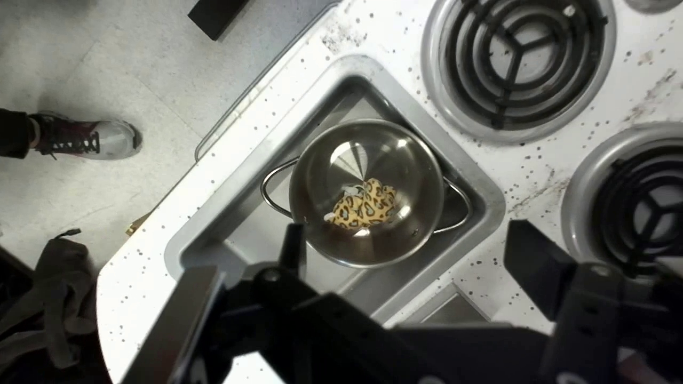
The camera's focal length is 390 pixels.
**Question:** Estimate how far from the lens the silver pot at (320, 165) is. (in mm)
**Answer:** 332 millimeters

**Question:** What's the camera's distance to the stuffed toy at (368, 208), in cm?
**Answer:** 33.9 centimeters

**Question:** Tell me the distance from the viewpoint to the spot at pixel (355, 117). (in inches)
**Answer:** 13.1 inches

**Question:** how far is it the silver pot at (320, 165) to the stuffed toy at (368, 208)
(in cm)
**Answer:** 5.6 centimeters

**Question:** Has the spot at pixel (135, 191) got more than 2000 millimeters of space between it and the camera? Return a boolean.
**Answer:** false

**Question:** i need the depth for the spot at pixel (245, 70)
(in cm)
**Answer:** 83.1 centimeters

